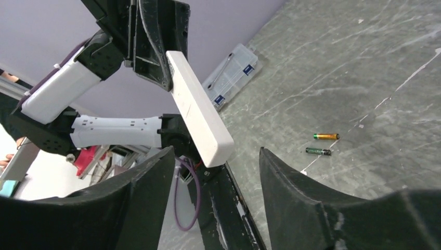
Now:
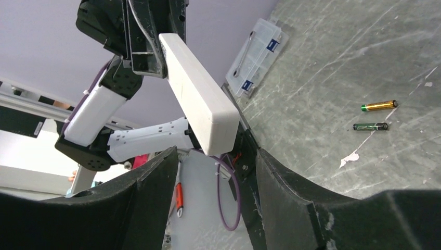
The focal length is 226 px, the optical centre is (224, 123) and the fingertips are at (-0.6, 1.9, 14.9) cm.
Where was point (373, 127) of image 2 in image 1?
[320, 152]
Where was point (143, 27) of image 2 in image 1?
[152, 40]
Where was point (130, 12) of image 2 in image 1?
[139, 21]
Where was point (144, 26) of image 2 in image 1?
[153, 40]
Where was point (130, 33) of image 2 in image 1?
[136, 38]
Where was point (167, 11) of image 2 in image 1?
[172, 25]
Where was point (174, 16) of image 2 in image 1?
[178, 32]
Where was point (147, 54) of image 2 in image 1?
[152, 64]
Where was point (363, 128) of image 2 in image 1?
[313, 152]
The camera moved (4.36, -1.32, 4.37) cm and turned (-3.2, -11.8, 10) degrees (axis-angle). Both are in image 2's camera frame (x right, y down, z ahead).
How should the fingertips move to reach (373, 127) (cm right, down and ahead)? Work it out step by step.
In image 1: (320, 152)
Lens distortion: small, but there's too little parallax to triangulate reliably
Estimated depth: about 30.7 cm
Right of the camera: about 20.5 cm
Down from the camera: about 0.5 cm
Offset = (right, down, depth) - fingertips = (20.5, 0.5, 30.7) - (-0.6, 1.9, 14.9) = (21.1, -1.4, 15.8) cm
If I closed now, would that point be between the fingertips? no
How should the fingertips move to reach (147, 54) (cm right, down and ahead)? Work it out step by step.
In image 1: (152, 64)
Lens distortion: small
Corrected for the turn = (152, 64) rotated by (3.2, 11.8, -10) degrees = (190, 63)
Shift in x = 190 - 147 = 43 px
Pixels from centre = 190 - 224 = -34 px
Depth = (focal length * move right - pixels from centre * move ahead) / shift = (226 * 4.36 - (-34) * 4.37) / 43 = (985.36 - (-148.58)) / 43 = 1133.94 / 43 = 26.4 cm
Right of the camera = (x - centre x) * depth / focal length = (147 - 224) * 26.4 / 226 = -9.0 cm
Down from the camera = (y - centre y) * depth / focal length = (54 - 123) * 26.4 / 226 = -8.1 cm
Offset = (right, down, depth) - fingertips = (-9.0, -8.1, 26.4) - (-0.6, 1.9, 14.9) = (-8.4, -10.0, 11.5) cm
If I closed now, would that point be between the fingertips? no
